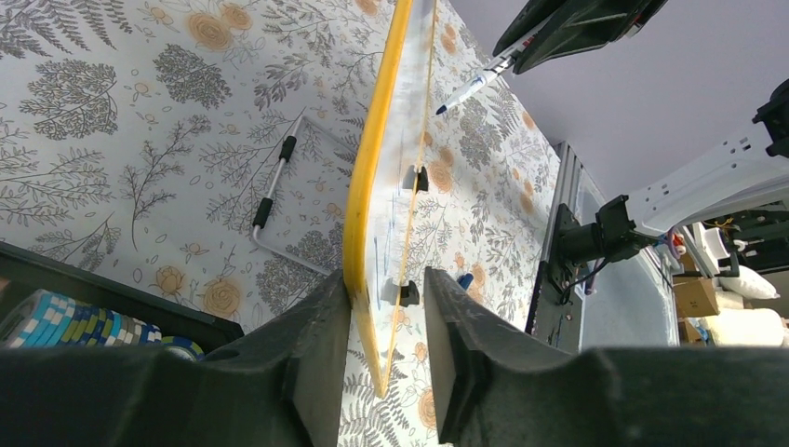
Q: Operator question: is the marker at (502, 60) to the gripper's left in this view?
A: No.
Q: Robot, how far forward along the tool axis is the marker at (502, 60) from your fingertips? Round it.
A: 0.15 meters.
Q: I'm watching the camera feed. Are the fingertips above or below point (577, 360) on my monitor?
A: Above.
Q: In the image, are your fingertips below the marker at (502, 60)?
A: Yes.
